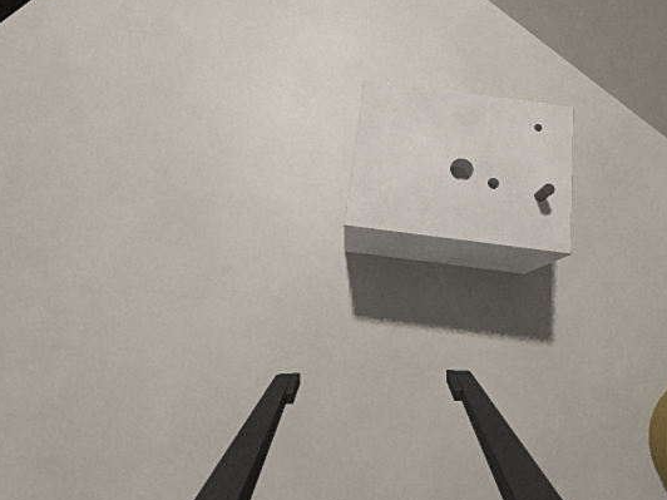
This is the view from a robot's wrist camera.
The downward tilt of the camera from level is 78 degrees.
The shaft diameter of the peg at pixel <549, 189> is 7 mm.
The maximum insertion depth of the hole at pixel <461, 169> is 12 mm.
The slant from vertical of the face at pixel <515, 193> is 90 degrees.
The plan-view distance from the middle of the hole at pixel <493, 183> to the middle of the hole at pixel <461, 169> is 20 mm.
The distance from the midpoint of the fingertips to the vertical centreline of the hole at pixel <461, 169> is 127 mm.
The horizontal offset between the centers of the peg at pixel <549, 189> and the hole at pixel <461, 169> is 48 mm.
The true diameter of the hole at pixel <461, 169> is 14 mm.
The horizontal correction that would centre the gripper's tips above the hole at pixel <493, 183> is 129 mm.
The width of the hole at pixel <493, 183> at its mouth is 7 mm.
